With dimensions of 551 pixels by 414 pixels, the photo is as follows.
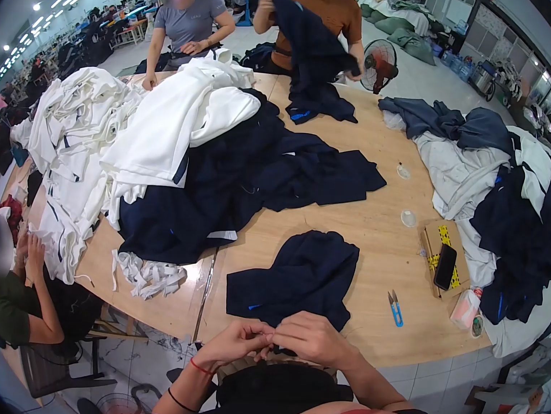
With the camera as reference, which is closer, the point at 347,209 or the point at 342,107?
the point at 347,209

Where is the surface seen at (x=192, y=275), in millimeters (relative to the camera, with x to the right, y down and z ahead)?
(-239, 197, 584)

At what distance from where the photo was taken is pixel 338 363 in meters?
0.314

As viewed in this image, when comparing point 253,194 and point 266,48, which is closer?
point 253,194

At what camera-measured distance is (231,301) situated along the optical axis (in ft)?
1.799

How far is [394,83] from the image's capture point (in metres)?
2.556

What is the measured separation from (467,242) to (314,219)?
599mm

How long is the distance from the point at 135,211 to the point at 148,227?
59 millimetres

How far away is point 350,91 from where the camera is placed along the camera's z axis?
3.187ft

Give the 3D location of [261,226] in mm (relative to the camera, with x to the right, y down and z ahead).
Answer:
(-42, 57, 659)

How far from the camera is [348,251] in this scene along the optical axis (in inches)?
21.58

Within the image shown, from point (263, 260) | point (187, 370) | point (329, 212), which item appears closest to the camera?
point (187, 370)

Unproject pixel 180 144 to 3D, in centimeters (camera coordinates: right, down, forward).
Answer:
(-23.6, -15.3, 49.9)

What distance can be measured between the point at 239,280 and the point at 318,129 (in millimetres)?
623

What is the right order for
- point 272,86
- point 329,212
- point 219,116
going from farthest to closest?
point 272,86, point 329,212, point 219,116

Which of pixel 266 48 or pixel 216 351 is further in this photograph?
pixel 266 48

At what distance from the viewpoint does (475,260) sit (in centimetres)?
54.6

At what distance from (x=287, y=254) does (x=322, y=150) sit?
361mm

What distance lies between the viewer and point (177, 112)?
1.613 feet

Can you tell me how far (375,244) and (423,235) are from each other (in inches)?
7.78

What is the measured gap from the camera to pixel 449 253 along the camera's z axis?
584 millimetres

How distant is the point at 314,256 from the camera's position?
1.873ft

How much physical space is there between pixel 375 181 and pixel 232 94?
554 millimetres
